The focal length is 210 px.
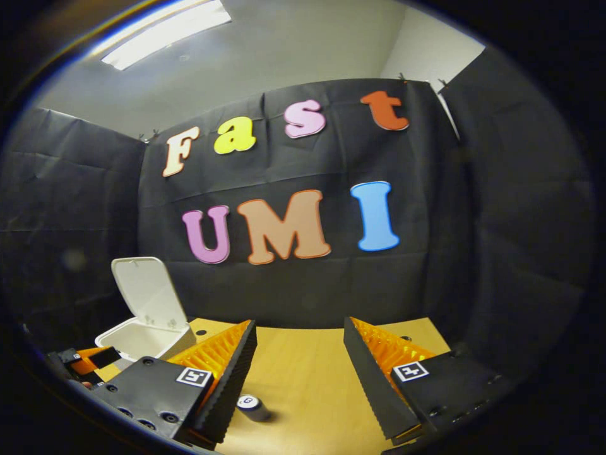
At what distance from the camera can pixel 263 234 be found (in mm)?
818

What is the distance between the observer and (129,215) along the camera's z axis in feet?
3.289

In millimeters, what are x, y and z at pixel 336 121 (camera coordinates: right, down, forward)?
(156, -536, 808)

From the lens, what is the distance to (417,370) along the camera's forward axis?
0.057m

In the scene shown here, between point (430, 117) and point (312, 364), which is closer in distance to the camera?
point (312, 364)

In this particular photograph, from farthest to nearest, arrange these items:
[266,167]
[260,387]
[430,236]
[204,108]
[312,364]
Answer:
[204,108], [266,167], [430,236], [312,364], [260,387]

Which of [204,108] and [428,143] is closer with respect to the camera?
[428,143]

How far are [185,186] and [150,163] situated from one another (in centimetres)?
50.1

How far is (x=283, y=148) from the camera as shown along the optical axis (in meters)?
0.850

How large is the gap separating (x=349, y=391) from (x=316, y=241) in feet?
1.915

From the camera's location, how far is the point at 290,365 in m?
0.484

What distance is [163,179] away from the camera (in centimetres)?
99.9

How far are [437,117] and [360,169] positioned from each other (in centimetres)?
54.3

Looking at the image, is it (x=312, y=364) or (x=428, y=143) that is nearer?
(x=312, y=364)

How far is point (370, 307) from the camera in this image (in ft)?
2.312

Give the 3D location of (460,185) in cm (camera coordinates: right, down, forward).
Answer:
(65.7, -21.8, 66.9)

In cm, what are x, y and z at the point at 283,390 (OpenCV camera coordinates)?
(-4.1, 45.6, 35.9)

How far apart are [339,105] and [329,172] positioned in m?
0.415

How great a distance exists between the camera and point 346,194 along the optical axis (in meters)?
0.768

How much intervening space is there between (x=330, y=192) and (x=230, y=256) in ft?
1.675

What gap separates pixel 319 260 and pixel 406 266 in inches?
13.23

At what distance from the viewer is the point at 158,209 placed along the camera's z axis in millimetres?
983

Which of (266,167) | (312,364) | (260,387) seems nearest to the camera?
(260,387)
